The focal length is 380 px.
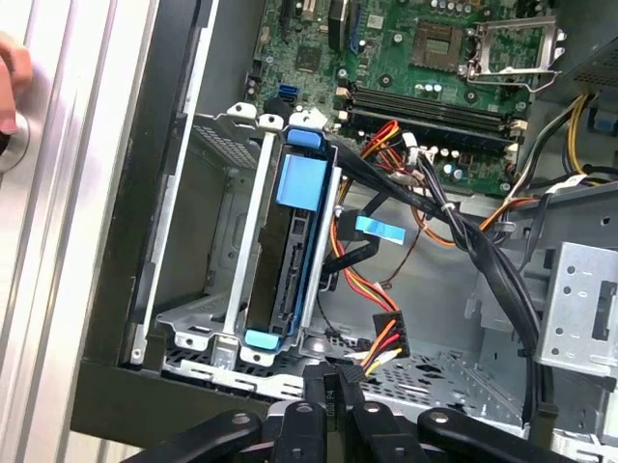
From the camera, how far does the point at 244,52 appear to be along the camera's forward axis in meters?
0.32

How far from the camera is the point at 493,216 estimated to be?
30.9cm

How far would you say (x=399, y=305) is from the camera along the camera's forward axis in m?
0.35

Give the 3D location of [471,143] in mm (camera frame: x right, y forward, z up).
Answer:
(137, 316, 77)

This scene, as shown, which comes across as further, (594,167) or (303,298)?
(594,167)

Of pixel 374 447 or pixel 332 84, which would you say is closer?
pixel 374 447

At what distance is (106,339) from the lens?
0.18 metres

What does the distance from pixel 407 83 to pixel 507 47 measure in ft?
0.30

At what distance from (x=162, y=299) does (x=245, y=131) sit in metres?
0.12

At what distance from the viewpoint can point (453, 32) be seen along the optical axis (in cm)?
33.3

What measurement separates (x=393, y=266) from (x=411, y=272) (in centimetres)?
1.7

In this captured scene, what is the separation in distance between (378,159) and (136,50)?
0.27m

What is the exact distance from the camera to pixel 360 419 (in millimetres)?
106

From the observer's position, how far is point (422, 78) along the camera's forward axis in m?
0.34

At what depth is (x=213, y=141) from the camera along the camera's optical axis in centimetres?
25.8

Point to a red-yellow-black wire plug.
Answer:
(378, 342)

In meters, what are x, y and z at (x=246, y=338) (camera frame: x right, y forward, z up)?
(-0.030, 0.191, -0.051)

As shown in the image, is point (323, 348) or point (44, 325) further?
point (44, 325)
